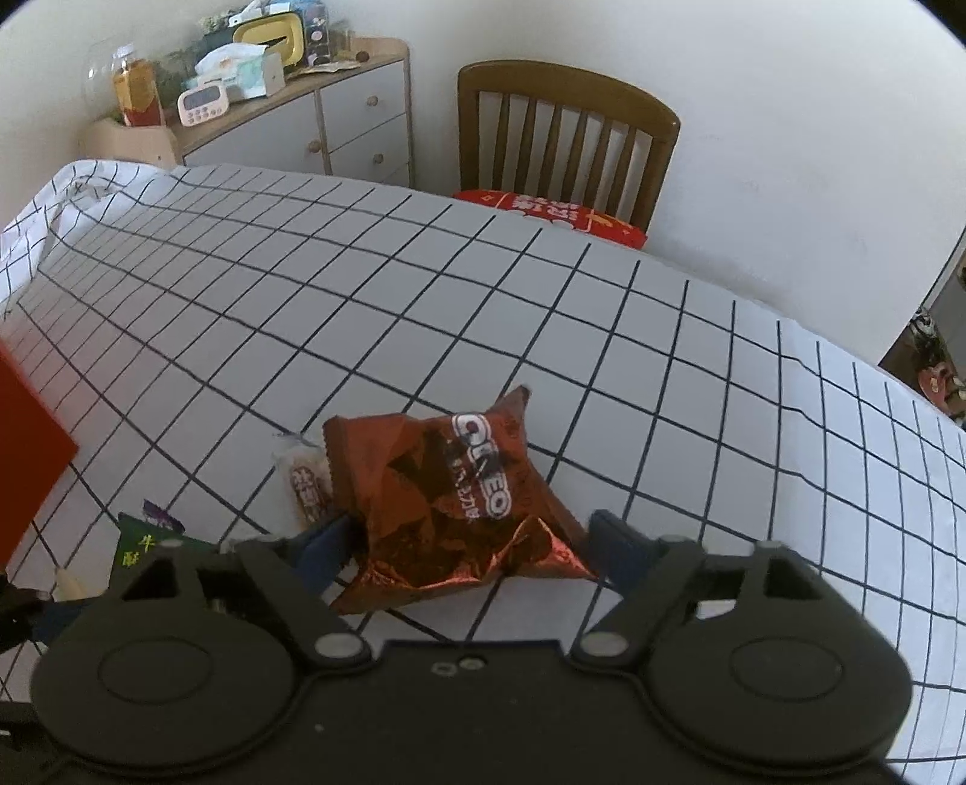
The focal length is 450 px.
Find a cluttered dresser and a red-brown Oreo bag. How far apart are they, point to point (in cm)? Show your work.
Cluttered dresser: at (301, 115), depth ≈ 58.7 cm
Red-brown Oreo bag: at (447, 494), depth ≈ 14.6 cm
Gap in the image plane ≈ 58.7 cm
Depth gap = 58.7 − 14.6 = 44.1 cm
Straight-line distance = √(gap in the image plane² + depth gap²) = √(58.7² + 44.1²) = 73.4 cm
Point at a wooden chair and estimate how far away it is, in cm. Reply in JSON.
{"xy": [567, 139], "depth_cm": 76.9}
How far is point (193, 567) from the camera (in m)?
0.071
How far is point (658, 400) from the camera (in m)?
0.226
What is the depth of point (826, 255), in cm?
68.8
